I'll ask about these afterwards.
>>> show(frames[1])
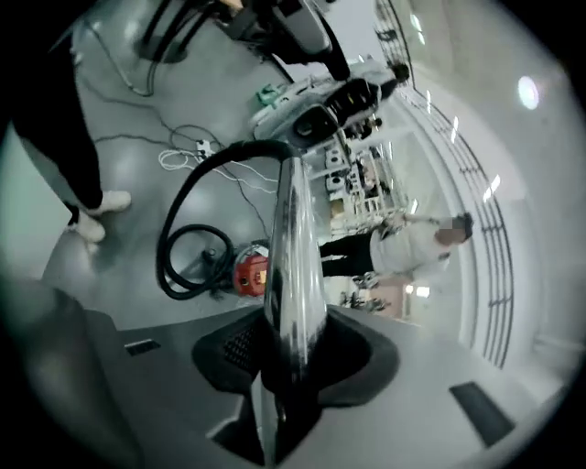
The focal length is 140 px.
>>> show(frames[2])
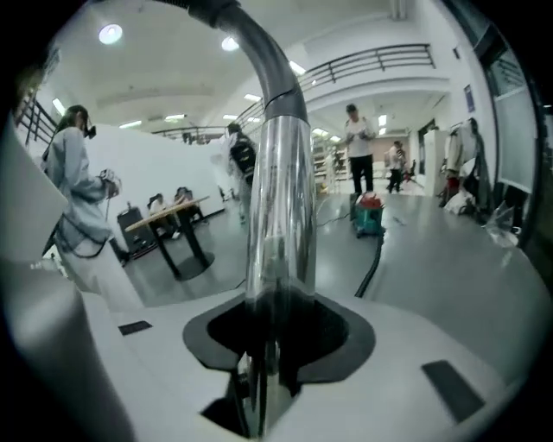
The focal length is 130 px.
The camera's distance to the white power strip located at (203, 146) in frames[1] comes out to 795 millimeters.
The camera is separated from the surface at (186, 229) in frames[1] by 703 millimeters.
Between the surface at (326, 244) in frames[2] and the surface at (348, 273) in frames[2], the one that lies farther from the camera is the surface at (326, 244) in frames[2].
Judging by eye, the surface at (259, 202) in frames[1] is 1294 millimeters from the camera.
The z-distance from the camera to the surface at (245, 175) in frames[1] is 1165 millimeters.
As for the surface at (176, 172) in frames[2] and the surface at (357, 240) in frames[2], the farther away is the surface at (176, 172) in frames[2].
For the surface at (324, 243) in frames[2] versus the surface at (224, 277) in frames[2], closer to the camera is the surface at (224, 277) in frames[2].
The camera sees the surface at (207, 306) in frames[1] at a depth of 778 millimeters.
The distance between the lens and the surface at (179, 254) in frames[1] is 680 millimeters.
